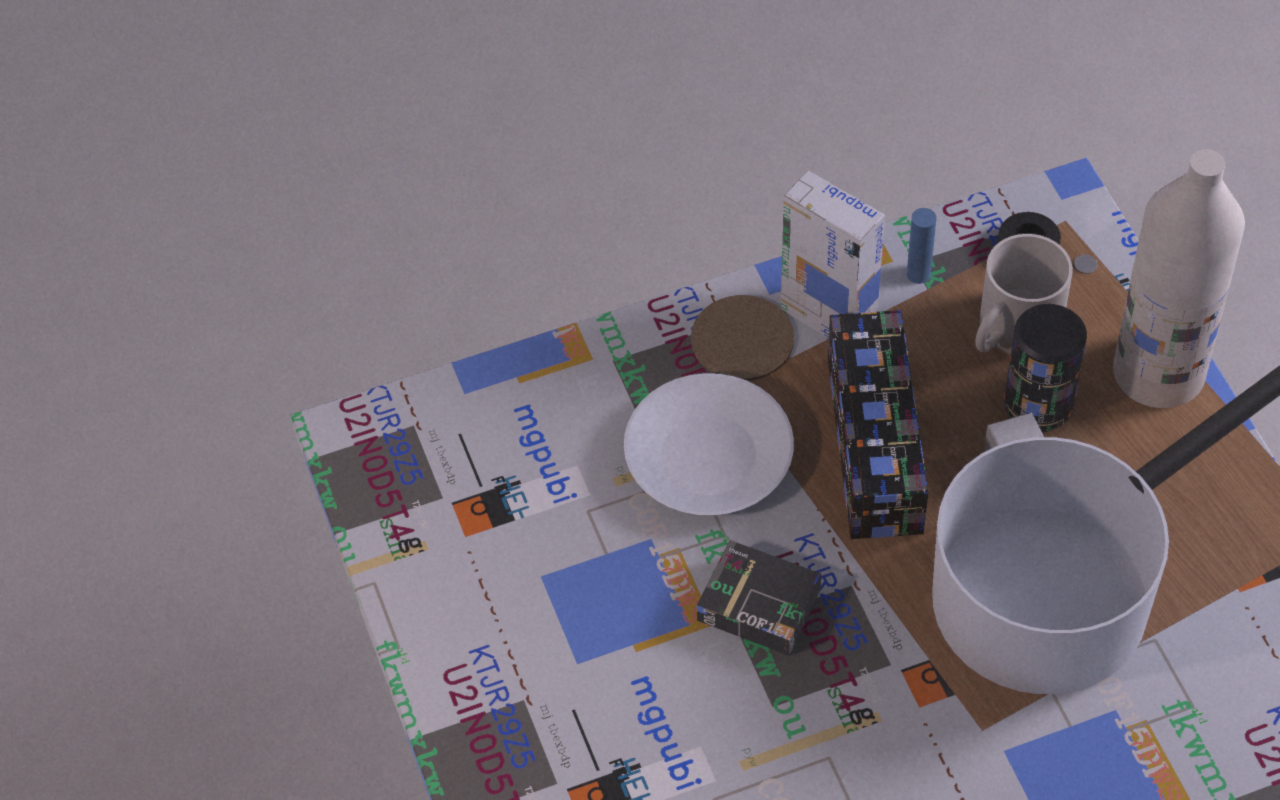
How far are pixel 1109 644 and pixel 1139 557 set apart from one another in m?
0.133

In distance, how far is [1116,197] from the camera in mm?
3549

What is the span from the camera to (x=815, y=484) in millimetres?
2456

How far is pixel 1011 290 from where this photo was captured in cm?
257.1

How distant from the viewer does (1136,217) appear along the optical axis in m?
3.529

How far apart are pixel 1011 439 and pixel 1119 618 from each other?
0.822 ft

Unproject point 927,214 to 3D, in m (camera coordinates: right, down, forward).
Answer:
(0.276, -0.178, 2.520)

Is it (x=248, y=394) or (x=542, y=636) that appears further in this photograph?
(x=248, y=394)

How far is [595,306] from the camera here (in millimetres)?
3471

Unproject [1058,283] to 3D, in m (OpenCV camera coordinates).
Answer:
(0.403, -0.112, 2.530)

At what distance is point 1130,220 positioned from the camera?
3.526 metres

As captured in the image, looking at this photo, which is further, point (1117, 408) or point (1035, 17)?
point (1035, 17)

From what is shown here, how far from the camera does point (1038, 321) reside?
2404 mm

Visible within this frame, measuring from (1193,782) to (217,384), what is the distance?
5.178 ft

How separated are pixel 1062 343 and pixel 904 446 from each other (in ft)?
0.562

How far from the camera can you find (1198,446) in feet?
7.616

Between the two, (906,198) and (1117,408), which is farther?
(906,198)
